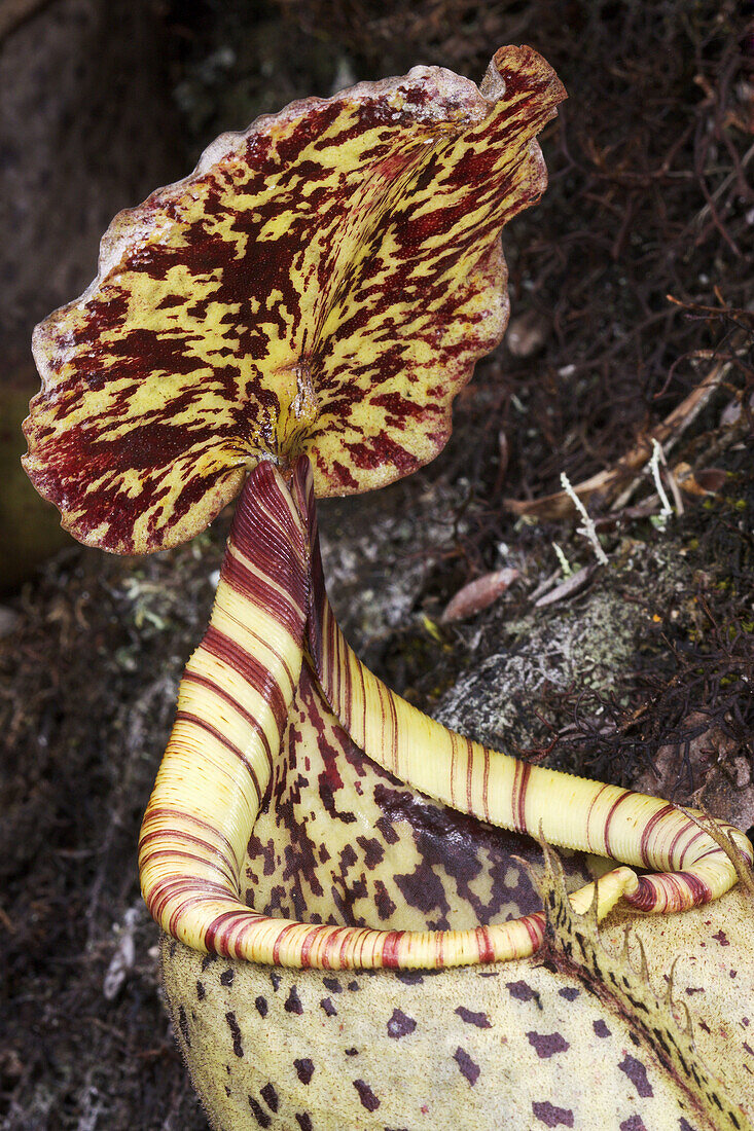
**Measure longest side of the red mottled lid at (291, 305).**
73 mm

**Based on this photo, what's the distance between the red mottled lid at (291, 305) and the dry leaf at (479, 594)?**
66 mm

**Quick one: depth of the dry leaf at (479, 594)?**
206 mm

